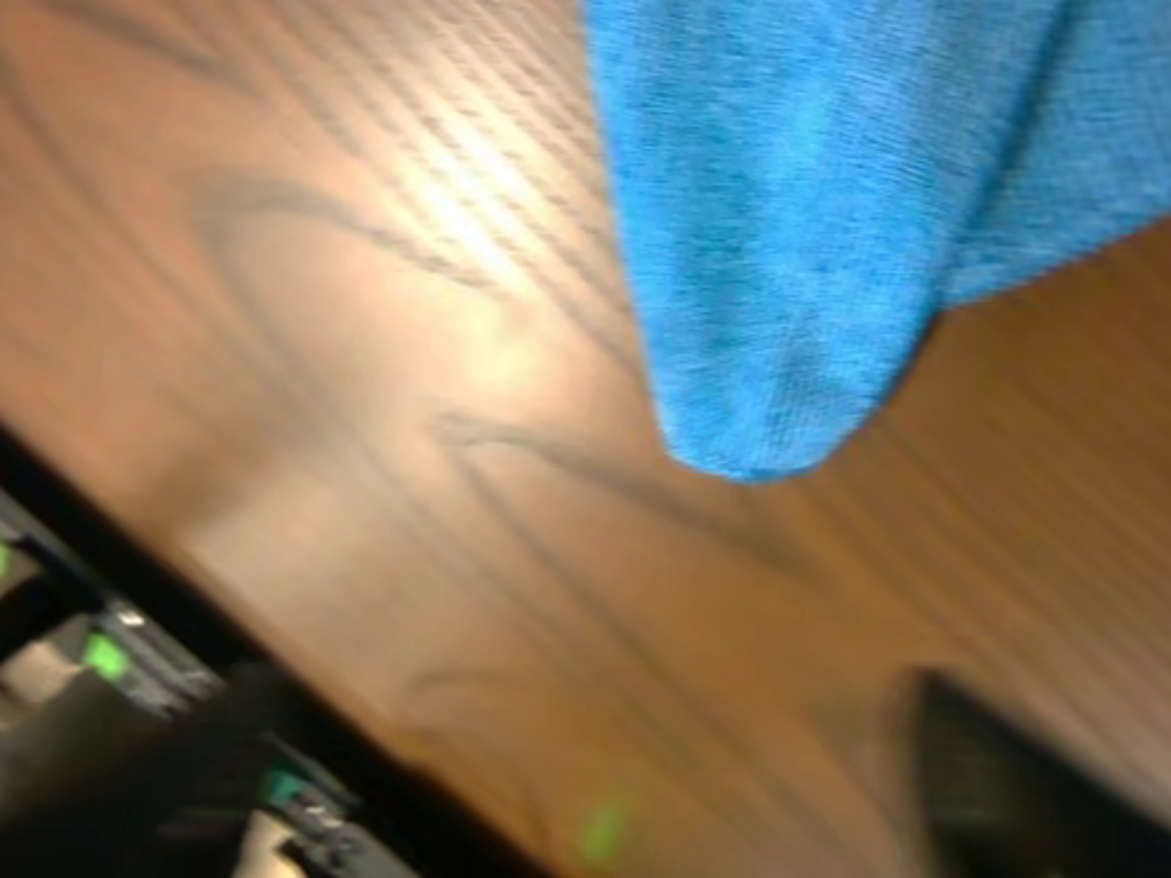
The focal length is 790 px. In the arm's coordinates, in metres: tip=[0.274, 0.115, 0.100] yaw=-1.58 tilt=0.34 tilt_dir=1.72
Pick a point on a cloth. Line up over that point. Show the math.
Cloth: pixel (881, 154)
Going straight down, the gripper lands at: (726, 396)
Offset right in the picture: about 0.025 m
Offset up in the picture: about 0.054 m
Picture right, in the arm's axes = (cos(yaw), sin(yaw)) = (cos(-1.58), sin(-1.58)) = (-0.009, -1.000)
Picture up, in the arm's axes = (-sin(yaw), cos(yaw)) = (1.000, -0.009)
Move = offset right * picture right + offset up * picture up = 0.025 * (-0.009, -1.000) + 0.054 * (1.000, -0.009) = (0.054, -0.025) m
Goal = tip + move = (0.274, 0.115) + (0.054, -0.025) = (0.328, 0.090) m
Length of the move = sqrt(0.054^2 + (-0.025)^2) = 0.060 m
Lined up before moving (within 0.02 m)? 0.060 >= 0.02, so no
